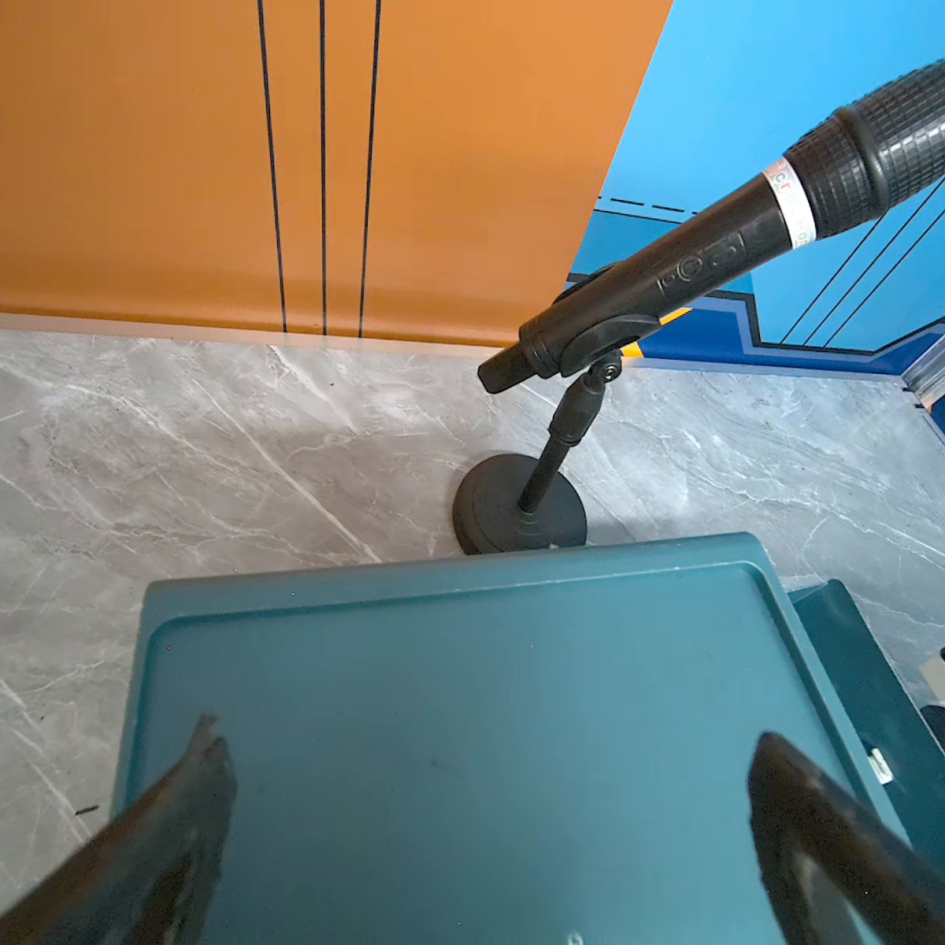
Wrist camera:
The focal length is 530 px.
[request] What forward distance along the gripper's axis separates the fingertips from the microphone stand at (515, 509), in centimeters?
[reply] 30.8 centimeters
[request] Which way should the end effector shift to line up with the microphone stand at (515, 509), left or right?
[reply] right
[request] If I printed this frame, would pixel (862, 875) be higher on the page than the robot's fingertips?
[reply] no
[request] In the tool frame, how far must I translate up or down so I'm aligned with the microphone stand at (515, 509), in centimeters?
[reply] 13.9 centimeters down
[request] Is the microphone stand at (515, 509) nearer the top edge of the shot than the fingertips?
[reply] yes
